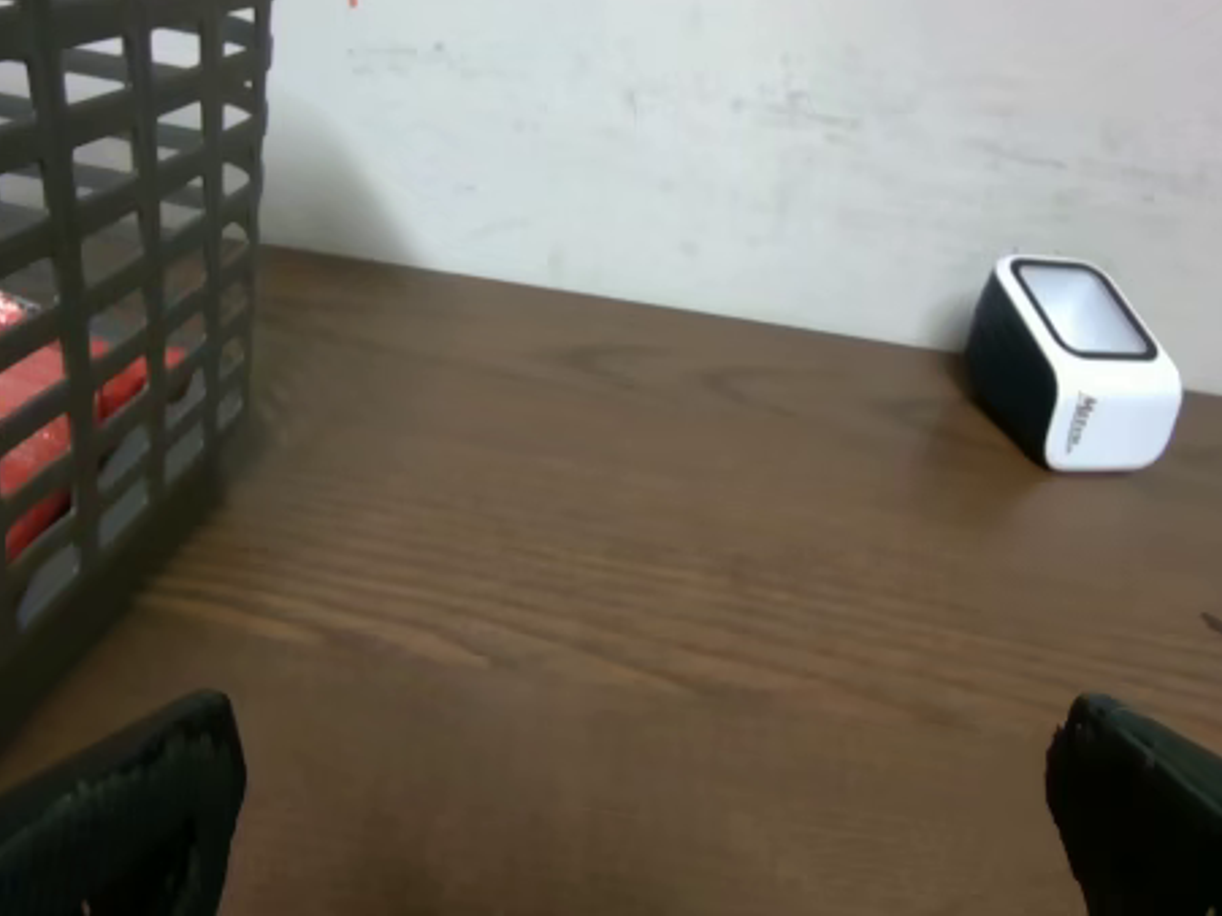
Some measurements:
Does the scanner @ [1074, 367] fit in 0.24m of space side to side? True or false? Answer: True.
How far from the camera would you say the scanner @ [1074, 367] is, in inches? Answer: 18.3in.
